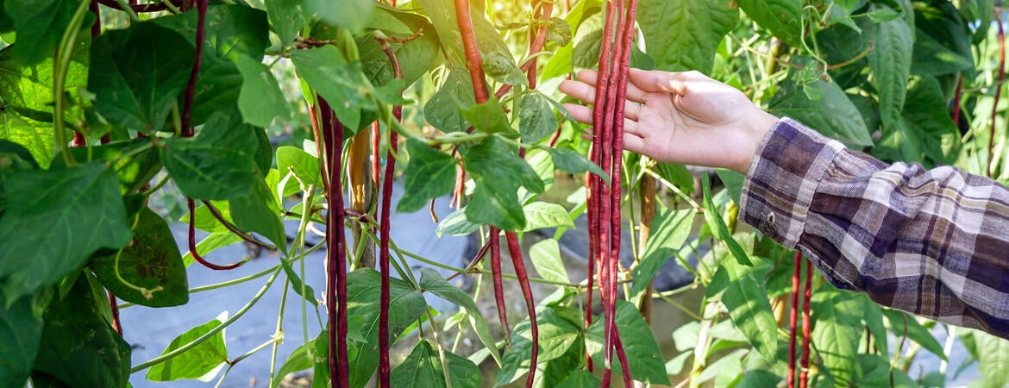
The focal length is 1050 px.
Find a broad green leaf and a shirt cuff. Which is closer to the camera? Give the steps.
Broad green leaf: at (891, 66), depth ≈ 98.3 cm
Shirt cuff: at (785, 179), depth ≈ 88.6 cm
Depths: 88.6 < 98.3
Closer to the camera: shirt cuff
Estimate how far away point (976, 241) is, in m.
0.85
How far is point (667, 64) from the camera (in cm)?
80.0
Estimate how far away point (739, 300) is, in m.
0.97
